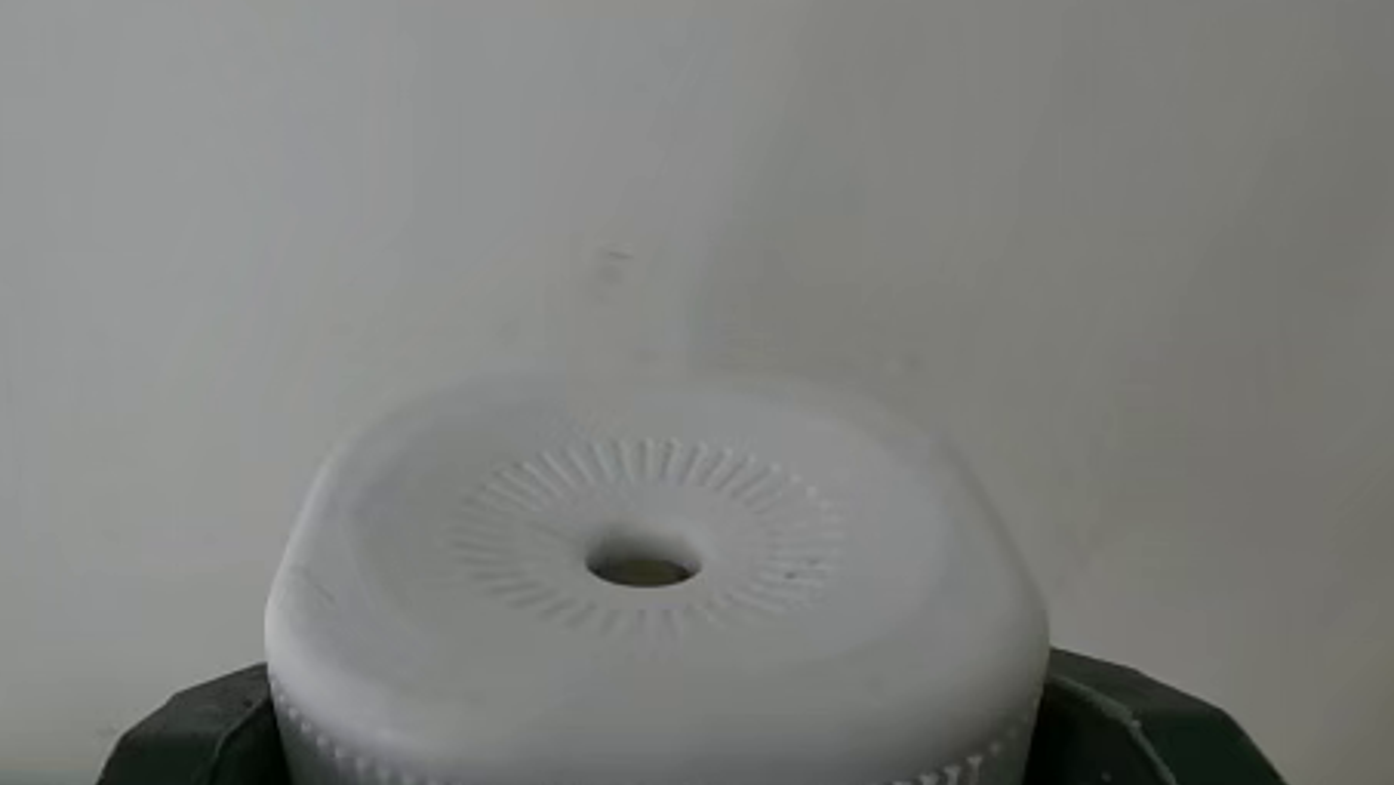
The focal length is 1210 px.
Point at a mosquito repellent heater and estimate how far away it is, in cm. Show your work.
Location: (653, 697)
Endpoints: (290, 764), (1020, 764)
Apparent size = 1020 - 290 = 730 px
Real size ≈ 4.8 cm
Depth = focal length × real size / apparent size = 1210 × 4.8 / 730 = 8.0 cm
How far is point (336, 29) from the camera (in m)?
0.19
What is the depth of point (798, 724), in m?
0.07
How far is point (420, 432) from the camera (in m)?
0.11
